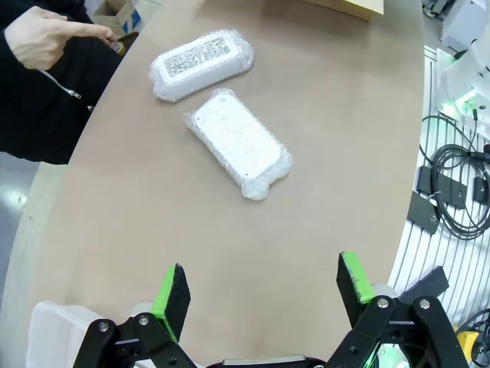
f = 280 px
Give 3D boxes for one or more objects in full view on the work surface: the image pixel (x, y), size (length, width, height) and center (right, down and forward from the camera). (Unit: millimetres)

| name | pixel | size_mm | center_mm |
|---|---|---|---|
| bubble-wrapped white box | [180, 72] | [175, 83, 51] | [-76, -203, 447] |

